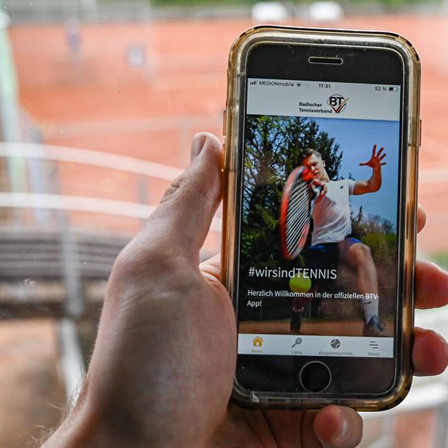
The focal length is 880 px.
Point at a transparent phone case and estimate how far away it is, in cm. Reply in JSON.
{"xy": [409, 187], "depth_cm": 32.9}
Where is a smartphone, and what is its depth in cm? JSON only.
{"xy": [321, 214], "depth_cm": 32.5}
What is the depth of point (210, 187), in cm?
31.6
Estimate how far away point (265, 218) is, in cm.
32.6
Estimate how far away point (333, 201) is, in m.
0.325
